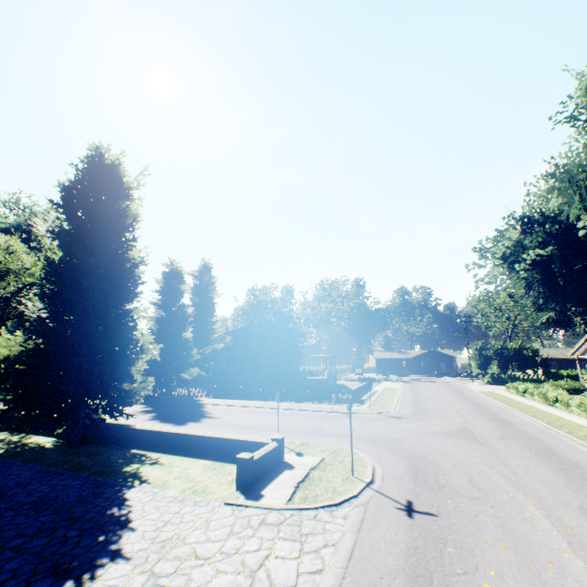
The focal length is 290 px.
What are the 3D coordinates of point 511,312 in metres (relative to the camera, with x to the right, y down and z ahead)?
(49.36, 4.26, 66.50)

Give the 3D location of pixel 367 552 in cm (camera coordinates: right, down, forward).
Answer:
(152, 535, 606)

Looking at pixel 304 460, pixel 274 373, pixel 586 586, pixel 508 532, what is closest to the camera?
pixel 586 586

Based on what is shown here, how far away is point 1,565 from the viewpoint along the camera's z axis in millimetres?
5734

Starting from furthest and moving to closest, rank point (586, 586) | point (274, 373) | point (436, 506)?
1. point (274, 373)
2. point (436, 506)
3. point (586, 586)

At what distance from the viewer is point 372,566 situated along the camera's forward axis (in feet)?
18.5

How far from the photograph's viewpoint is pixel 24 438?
14977 millimetres

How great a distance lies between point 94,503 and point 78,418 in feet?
21.3

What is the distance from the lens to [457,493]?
8.79 meters

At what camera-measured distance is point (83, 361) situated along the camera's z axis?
45.3 feet

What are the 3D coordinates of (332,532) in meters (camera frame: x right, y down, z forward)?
(0.90, 5.50, 6.75)

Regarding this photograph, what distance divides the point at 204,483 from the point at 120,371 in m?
7.12

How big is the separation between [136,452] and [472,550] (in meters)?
12.6

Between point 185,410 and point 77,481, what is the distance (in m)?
14.1

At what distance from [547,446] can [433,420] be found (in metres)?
6.36

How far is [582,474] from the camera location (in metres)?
10.2

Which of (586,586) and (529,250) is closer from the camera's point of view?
(586,586)

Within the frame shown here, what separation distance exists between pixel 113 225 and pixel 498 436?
23349 millimetres

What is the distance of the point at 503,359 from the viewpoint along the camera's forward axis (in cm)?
4709

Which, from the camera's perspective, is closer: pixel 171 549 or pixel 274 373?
pixel 171 549

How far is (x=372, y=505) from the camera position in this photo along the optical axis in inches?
316

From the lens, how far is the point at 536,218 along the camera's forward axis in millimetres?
20781

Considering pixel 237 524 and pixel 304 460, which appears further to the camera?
pixel 304 460
